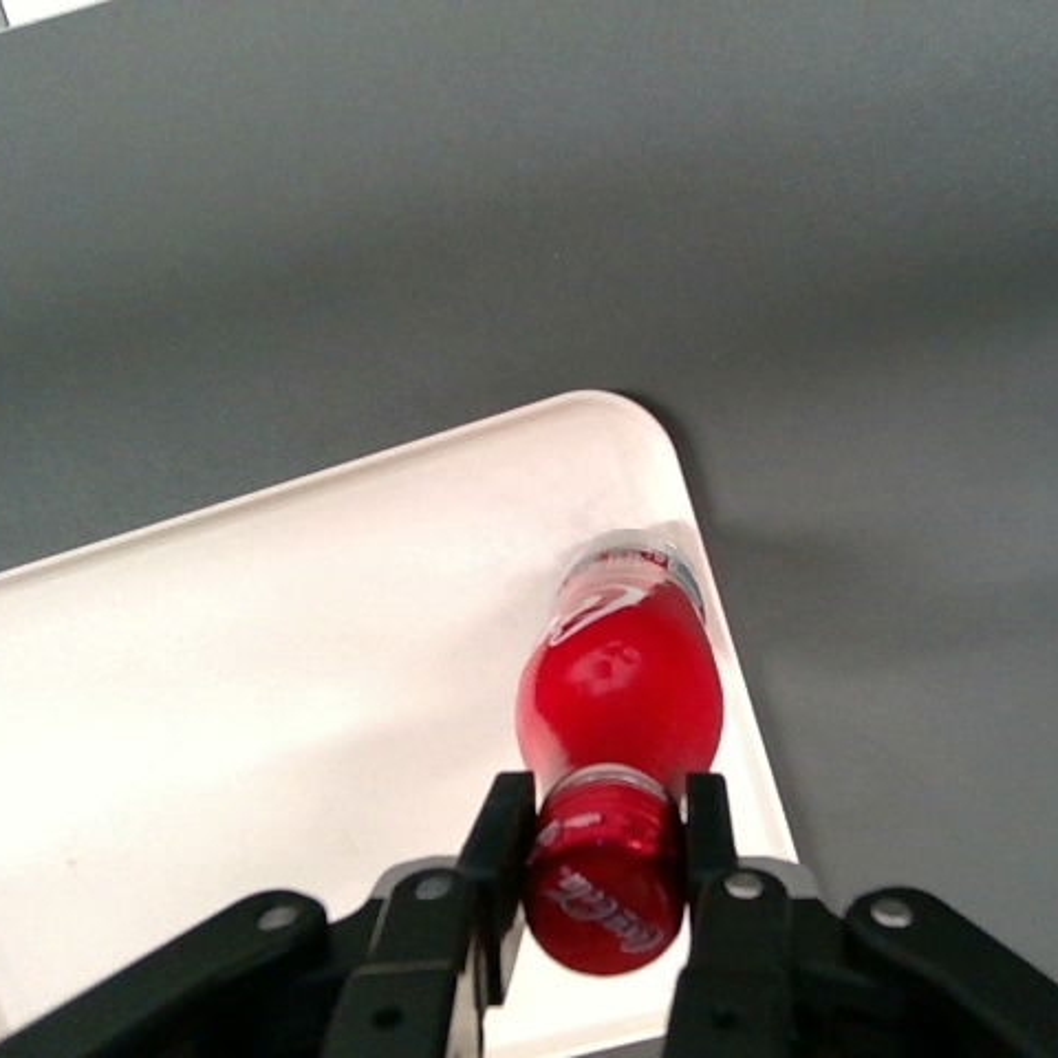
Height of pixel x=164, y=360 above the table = 0.0 cm.
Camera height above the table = 33.3 cm.
